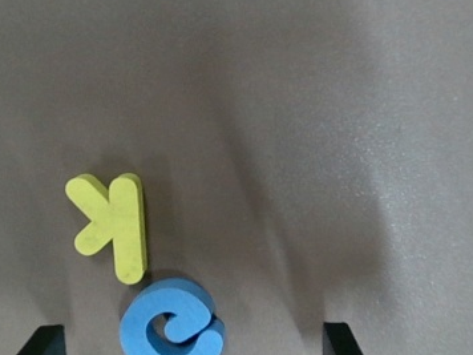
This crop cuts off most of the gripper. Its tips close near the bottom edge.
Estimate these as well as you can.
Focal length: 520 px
To line the gripper up with the blue letter at 173,331, it needs to move 0.6 centimeters to the left.
The blue letter at 173,331 is at a depth of 16.0 centimeters.
